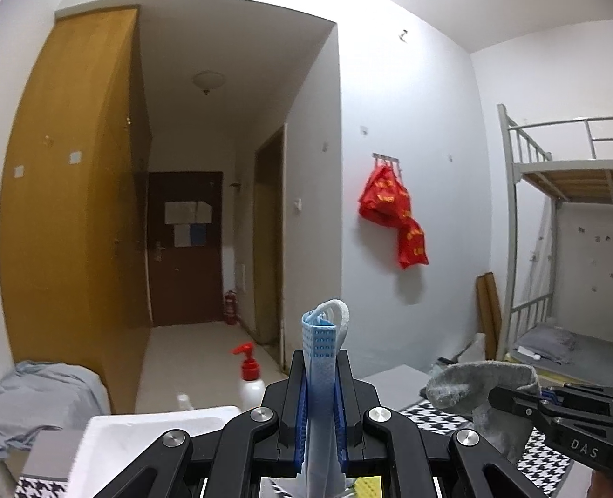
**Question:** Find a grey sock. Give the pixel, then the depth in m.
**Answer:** (480, 391), 0.18 m

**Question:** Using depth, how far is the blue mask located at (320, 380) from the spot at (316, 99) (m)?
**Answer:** 1.95 m.

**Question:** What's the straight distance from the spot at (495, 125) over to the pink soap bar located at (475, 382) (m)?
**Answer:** I don't see any pink soap bar in this image.

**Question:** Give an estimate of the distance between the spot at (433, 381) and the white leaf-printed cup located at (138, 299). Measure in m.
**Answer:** I don't see the white leaf-printed cup anywhere in the frame.

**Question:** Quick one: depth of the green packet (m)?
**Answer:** I don't see any green packet in this image.

